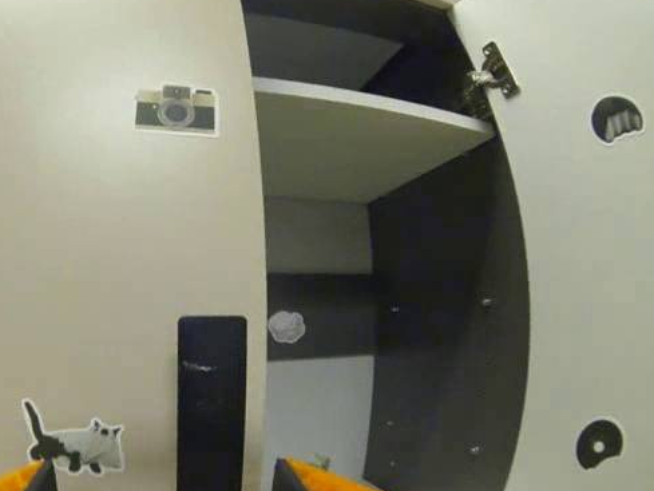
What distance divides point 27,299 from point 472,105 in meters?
0.400

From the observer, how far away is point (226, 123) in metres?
0.225

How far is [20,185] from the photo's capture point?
0.556 ft

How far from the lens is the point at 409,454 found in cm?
46.6

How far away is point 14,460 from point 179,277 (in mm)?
138

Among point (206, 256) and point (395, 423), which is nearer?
point (206, 256)

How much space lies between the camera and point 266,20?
389mm

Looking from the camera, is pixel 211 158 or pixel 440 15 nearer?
pixel 211 158

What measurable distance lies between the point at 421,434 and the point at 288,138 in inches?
15.19

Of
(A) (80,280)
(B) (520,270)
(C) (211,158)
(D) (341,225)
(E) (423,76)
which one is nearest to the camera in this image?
(A) (80,280)

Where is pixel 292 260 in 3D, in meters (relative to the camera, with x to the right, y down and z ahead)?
(-0.044, 0.021, 0.548)

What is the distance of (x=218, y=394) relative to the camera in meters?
0.161

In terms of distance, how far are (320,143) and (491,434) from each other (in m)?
0.337

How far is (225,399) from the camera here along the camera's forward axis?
0.162m

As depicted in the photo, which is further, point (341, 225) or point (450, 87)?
point (341, 225)

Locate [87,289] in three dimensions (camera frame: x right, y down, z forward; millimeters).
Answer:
(-110, 23, 175)

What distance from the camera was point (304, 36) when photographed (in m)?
0.431

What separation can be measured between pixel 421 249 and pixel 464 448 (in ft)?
0.807

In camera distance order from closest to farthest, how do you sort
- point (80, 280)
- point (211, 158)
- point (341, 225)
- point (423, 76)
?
point (80, 280), point (211, 158), point (423, 76), point (341, 225)

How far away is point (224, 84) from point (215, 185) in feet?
0.242

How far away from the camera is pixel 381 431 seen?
0.532m

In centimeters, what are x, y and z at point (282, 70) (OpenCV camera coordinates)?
(-3.9, -25.2, 50.6)

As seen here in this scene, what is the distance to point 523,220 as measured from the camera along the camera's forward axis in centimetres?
33.4
